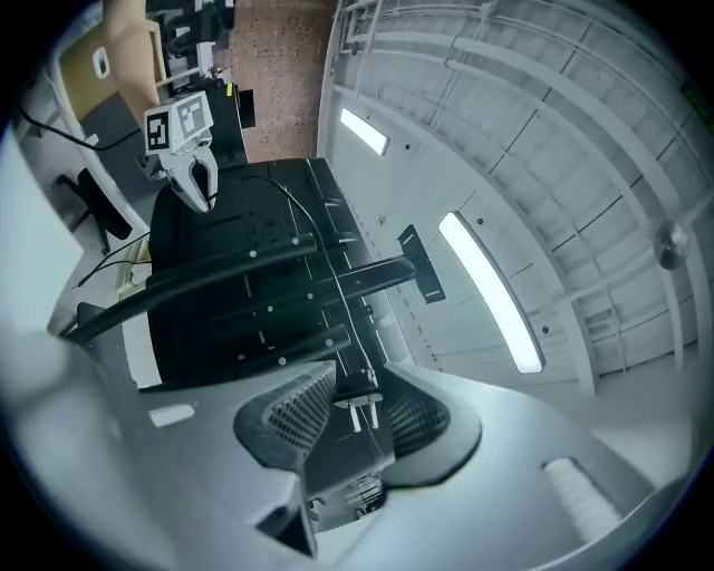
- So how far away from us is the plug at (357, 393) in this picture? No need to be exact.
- 10 cm
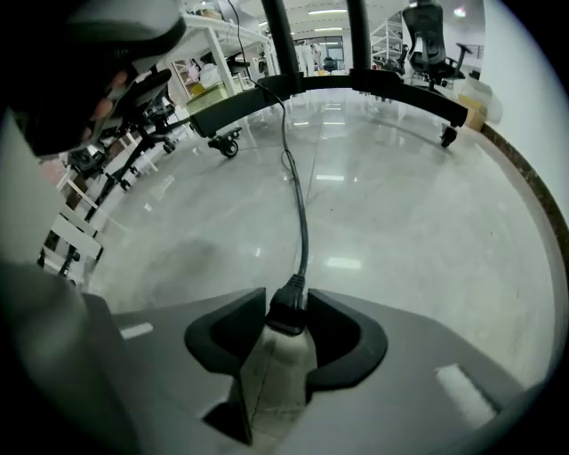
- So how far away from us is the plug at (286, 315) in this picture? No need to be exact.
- 9 cm
